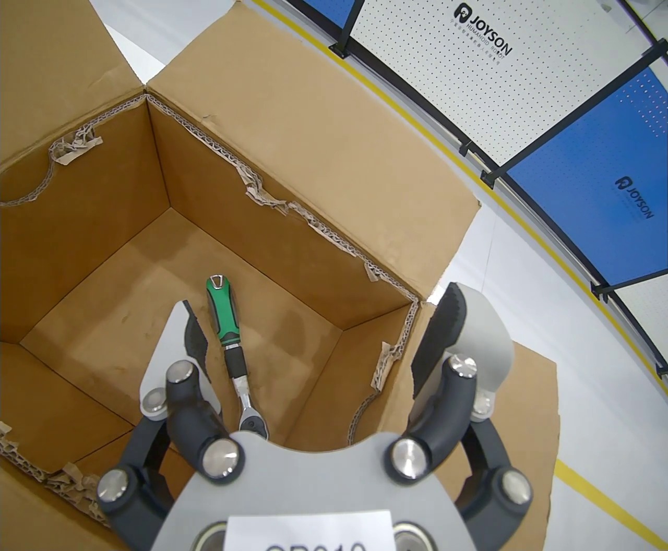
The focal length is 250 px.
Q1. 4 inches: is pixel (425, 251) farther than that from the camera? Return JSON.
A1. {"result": true}

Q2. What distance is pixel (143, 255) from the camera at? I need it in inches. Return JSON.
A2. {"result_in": 11.5}

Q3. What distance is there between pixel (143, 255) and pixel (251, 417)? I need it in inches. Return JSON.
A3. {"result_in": 8.7}

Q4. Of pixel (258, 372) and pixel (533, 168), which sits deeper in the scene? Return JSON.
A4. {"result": "pixel (533, 168)"}

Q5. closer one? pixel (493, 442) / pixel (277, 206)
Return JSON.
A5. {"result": "pixel (493, 442)"}

